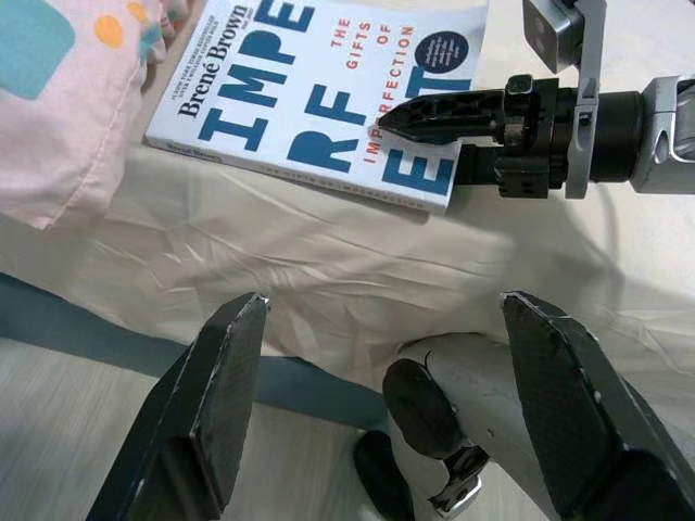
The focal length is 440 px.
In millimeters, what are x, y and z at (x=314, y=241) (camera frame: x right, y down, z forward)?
(-25, -13, 294)

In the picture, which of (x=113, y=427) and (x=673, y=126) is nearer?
(x=673, y=126)

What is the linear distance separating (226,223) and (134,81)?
9.6 cm

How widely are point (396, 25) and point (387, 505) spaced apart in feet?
1.924

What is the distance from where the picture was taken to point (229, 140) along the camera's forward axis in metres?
0.284

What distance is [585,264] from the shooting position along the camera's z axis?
0.300m

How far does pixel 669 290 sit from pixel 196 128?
33.4 centimetres

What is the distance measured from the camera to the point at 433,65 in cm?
30.0

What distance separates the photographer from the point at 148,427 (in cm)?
6.7

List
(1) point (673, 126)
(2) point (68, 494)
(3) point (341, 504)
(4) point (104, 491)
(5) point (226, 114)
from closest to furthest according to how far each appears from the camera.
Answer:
(4) point (104, 491) < (1) point (673, 126) < (5) point (226, 114) < (2) point (68, 494) < (3) point (341, 504)

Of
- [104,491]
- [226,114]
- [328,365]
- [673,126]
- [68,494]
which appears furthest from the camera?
[68,494]

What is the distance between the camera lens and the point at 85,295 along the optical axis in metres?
0.355

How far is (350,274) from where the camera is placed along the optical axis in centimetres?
30.3

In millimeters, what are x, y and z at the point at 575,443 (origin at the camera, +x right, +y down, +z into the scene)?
(38, 31, 76)

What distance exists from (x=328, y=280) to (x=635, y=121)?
19.8 cm

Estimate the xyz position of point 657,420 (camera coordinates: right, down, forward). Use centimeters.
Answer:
(4.8, 2.5, 7.0)

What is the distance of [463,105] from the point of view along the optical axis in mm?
247

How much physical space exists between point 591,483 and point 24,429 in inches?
27.20

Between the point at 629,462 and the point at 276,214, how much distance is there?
0.246 meters

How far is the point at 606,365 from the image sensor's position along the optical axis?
0.077 m

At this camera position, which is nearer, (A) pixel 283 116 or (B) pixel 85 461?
(A) pixel 283 116

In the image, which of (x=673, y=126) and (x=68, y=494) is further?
(x=68, y=494)

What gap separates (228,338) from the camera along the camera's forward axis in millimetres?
83
